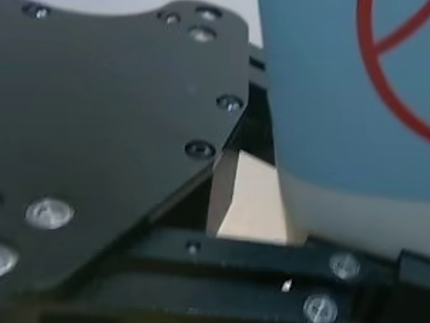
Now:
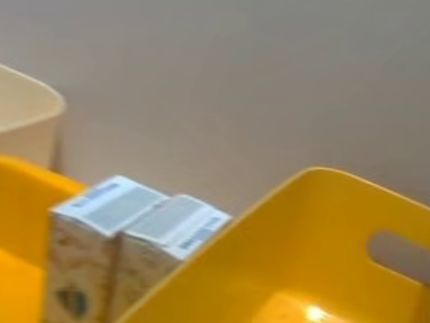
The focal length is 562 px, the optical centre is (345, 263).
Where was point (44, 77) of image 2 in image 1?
hidden
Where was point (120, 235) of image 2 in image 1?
out of view
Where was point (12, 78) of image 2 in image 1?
hidden
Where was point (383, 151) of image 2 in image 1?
out of view
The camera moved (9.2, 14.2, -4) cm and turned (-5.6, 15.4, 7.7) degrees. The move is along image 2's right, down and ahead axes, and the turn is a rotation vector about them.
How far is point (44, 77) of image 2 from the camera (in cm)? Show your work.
In image 1: hidden, so can't triangulate
Depth by eye: about 46.5 cm
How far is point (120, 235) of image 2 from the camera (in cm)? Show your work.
In image 1: out of view, so can't triangulate
Depth by eye: about 28.1 cm
